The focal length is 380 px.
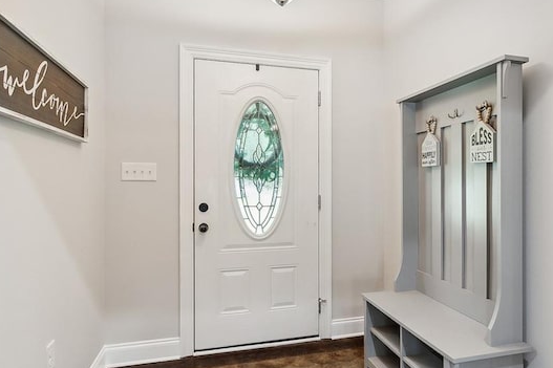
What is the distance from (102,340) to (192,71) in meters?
1.82

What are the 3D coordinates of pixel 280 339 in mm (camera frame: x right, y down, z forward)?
(33, 1117, 2732)

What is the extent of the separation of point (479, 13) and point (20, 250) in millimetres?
2351

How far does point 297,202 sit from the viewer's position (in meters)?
2.75

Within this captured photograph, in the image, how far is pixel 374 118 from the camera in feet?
9.47

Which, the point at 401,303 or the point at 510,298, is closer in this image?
the point at 510,298

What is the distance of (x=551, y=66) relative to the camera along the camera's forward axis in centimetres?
152

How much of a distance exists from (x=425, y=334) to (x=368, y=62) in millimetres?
2005

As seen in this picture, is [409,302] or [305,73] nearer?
[409,302]

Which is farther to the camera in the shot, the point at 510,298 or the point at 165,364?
the point at 165,364

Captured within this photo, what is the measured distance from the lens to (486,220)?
1.75 meters

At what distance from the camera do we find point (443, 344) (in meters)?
1.59

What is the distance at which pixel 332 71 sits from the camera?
278 cm

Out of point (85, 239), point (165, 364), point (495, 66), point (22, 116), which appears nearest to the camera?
point (22, 116)

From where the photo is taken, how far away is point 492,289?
1708 millimetres

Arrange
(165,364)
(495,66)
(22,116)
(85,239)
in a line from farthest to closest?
(165,364)
(85,239)
(495,66)
(22,116)

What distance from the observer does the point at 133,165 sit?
2475mm

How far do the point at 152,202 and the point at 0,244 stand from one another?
127 centimetres

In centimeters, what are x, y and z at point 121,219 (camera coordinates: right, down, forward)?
(-100, 23, 248)

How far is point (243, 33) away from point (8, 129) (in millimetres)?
1730

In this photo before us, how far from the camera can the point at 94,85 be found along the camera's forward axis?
2238 millimetres

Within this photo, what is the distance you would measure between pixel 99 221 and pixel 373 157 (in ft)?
6.42

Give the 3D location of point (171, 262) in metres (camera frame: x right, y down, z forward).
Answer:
(-0.70, 0.53, 2.56)
